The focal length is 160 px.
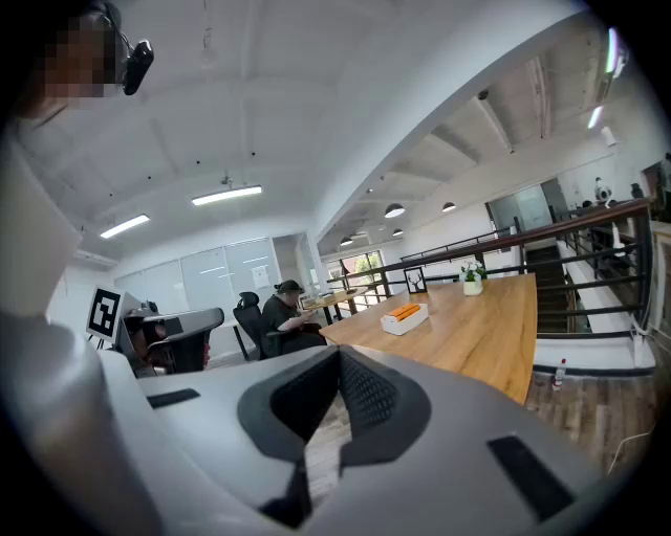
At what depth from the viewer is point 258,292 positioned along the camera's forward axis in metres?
3.350

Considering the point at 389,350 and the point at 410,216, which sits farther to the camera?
the point at 410,216

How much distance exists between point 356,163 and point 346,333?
2.131 m

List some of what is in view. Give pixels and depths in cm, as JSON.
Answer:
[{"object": "tissue holder", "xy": [406, 315], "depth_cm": 65.9}]

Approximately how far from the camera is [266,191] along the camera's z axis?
3.463 metres

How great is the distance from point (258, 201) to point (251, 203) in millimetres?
190

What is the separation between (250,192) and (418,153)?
428.5 cm

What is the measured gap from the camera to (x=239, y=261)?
3.284 metres

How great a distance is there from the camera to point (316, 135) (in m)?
2.484

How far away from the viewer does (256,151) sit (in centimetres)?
241.0

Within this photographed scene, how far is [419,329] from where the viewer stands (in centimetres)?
61.7

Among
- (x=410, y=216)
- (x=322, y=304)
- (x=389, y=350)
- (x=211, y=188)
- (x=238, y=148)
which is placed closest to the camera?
(x=389, y=350)

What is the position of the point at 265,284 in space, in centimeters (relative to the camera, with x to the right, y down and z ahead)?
(-168.7, 30.5, 344.5)

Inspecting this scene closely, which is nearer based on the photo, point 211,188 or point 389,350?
point 389,350

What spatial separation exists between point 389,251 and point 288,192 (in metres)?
5.436

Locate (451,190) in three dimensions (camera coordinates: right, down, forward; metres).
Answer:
(4.368, -3.163, 5.005)

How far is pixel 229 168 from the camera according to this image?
98.46 inches

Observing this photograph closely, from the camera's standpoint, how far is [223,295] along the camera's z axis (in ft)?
9.994
